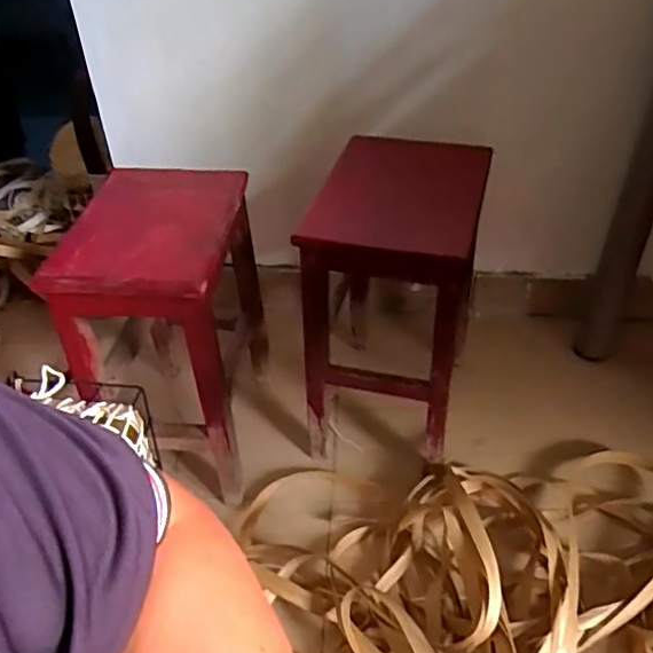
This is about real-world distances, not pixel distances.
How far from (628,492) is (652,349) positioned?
16.13 inches

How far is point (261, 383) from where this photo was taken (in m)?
1.28

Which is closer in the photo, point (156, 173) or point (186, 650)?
point (186, 650)

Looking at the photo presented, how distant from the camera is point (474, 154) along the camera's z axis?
3.467ft

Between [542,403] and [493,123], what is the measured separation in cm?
58.1

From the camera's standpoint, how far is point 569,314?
1428mm

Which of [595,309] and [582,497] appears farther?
[595,309]

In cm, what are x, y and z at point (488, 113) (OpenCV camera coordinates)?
(32.5, -42.6, 130.9)

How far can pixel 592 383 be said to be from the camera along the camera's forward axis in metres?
1.34

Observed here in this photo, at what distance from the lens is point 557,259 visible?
59.50 inches

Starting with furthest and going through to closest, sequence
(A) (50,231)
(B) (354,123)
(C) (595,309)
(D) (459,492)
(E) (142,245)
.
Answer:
(A) (50,231) → (C) (595,309) → (B) (354,123) → (D) (459,492) → (E) (142,245)

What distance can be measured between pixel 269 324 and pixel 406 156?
1.867ft

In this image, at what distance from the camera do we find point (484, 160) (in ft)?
3.43

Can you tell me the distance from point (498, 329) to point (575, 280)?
20.2 cm

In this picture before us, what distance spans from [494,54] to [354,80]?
0.913ft

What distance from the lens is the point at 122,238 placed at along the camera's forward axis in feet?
2.90

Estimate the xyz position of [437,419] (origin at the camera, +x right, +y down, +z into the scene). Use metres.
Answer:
(0.174, 0.147, 1.025)

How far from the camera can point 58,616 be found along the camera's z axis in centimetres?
22.7

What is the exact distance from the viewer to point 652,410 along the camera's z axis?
4.122 ft

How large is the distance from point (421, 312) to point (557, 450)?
1.470ft

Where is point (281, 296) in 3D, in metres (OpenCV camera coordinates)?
(-0.104, -0.069, 1.481)

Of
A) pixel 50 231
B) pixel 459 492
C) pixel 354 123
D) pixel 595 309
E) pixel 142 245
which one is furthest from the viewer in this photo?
pixel 50 231

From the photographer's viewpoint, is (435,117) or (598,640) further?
(435,117)
